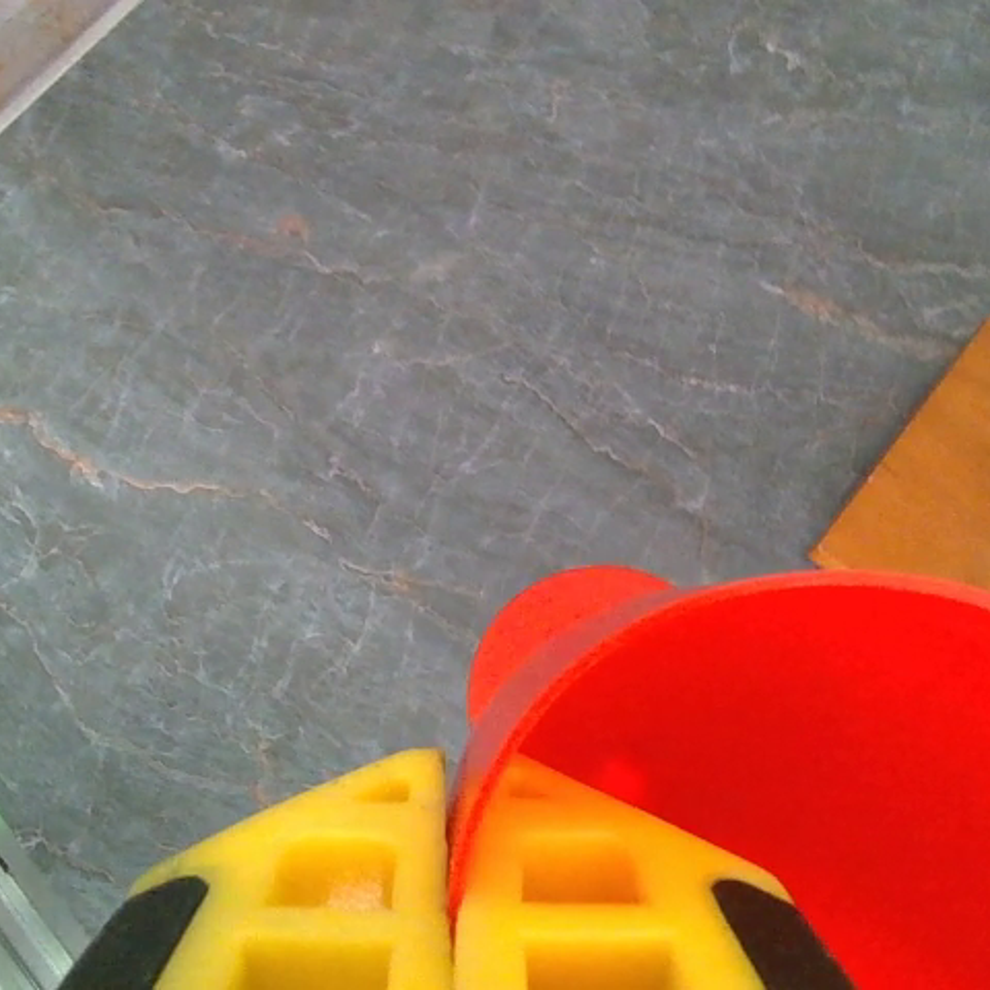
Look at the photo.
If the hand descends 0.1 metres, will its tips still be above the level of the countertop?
yes
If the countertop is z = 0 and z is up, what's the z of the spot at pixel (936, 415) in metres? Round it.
roughly 0.02 metres
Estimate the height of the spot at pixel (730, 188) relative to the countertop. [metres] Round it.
roughly 0.00 metres
